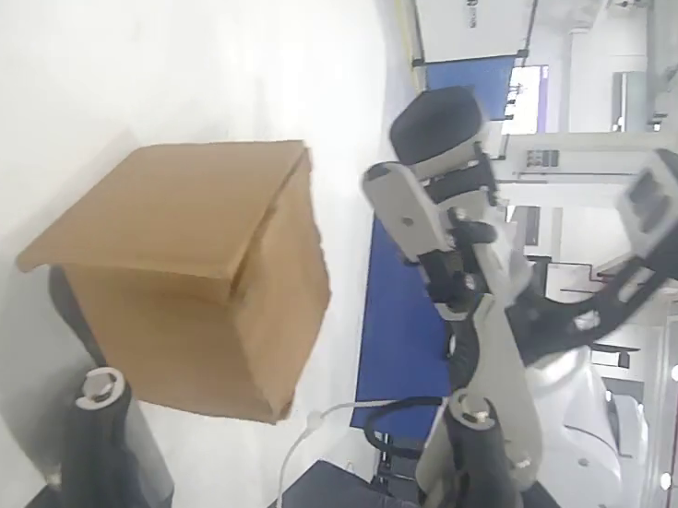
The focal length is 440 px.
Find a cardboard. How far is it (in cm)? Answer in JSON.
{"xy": [191, 261], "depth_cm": 12.8}
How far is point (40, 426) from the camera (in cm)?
16.3
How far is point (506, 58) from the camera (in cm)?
430.1
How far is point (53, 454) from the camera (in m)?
0.169
